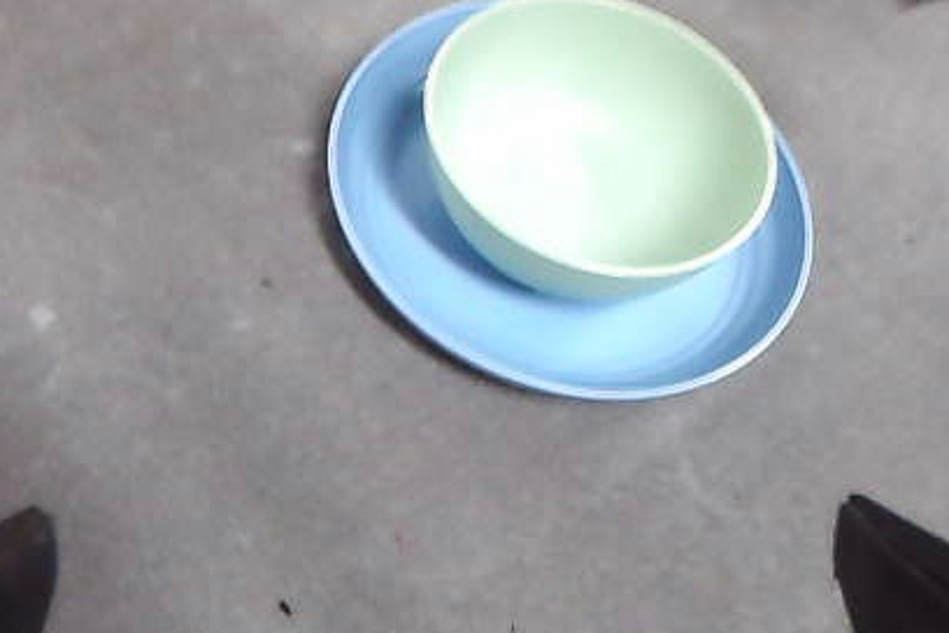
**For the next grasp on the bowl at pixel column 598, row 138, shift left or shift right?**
Should be right.

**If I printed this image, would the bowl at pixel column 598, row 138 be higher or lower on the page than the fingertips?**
The bowl at pixel column 598, row 138 is higher in the image.

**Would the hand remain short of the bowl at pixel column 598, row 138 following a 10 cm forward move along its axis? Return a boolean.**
True

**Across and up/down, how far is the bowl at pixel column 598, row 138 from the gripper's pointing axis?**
Shift 6.4 cm to the right and 3.4 cm down.

